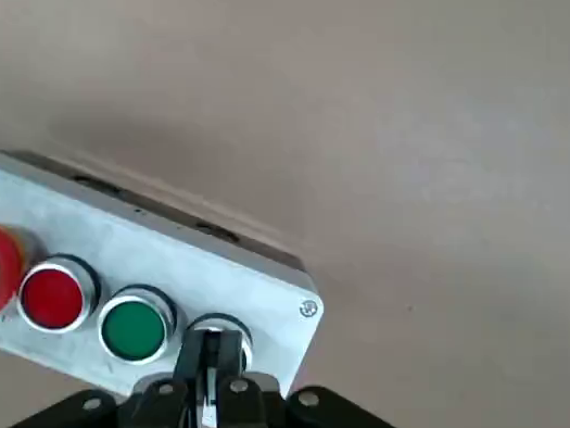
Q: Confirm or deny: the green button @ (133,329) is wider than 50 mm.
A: No
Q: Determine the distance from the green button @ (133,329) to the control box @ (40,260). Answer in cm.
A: Roughly 4.7 cm
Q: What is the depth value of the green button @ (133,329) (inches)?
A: Roughly 6.2 in
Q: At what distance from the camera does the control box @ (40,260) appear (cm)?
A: Roughly 16.7 cm
